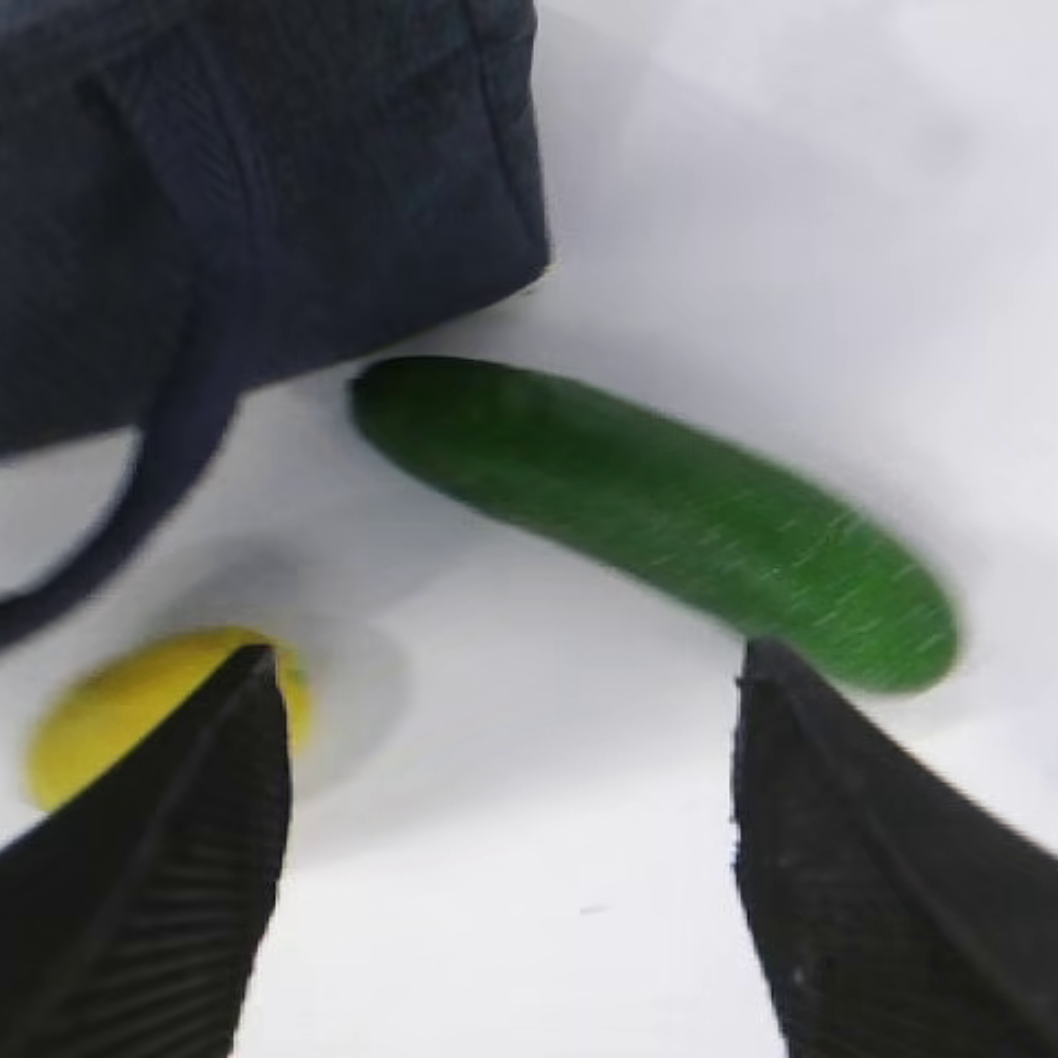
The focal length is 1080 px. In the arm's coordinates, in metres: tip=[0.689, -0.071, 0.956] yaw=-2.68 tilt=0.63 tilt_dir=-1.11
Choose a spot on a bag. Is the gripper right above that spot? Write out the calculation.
Bag: pixel (95, 214)
Spot straight below the gripper: (494, 712)
Gap right in the image ≈ -0.071 m
Gap up in the image ≈ 0.087 m
Image right, in the arm's axes = (cos(yaw), sin(yaw)) = (cos(-2.68), sin(-2.68)) = (-0.895, -0.445)
Image up, in the arm's axes = (-sin(yaw), cos(yaw)) = (0.445, -0.895)
Move = gap right × image right + gap up × image up = -0.071 × (-0.895, -0.445) + 0.087 × (0.445, -0.895) = (0.102, -0.046) m
Target = tip + move = (0.689, -0.071) + (0.102, -0.046) = (0.791, -0.117) m
Distance to move = √(0.102² + (-0.046)²) = 0.112 m
Lined up (within 0.02 m)? 0.112 ≥ 0.02, so no
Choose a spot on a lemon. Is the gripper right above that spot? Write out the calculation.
Lemon: pixel (109, 710)
Spot straight below the gripper: (494, 712)
Gap right in the image ≈ -0.090 m
Gap up in the image ≈ 0.001 m
Image right, in the arm's axes = (cos(yaw), sin(yaw)) = (cos(-2.68), sin(-2.68)) = (-0.895, -0.445)
Image up, in the arm's axes = (-sin(yaw), cos(yaw)) = (0.445, -0.895)
Move = gap right × image right + gap up × image up = -0.090 × (-0.895, -0.445) + 0.001 × (0.445, -0.895) = (0.081, 0.039) m
Target = tip + move = (0.689, -0.071) + (0.081, 0.039) = (0.770, -0.032) m
Distance to move = √(0.081² + 0.039²) = 0.090 m
Lined up (within 0.02 m)? 0.090 ≥ 0.02, so no
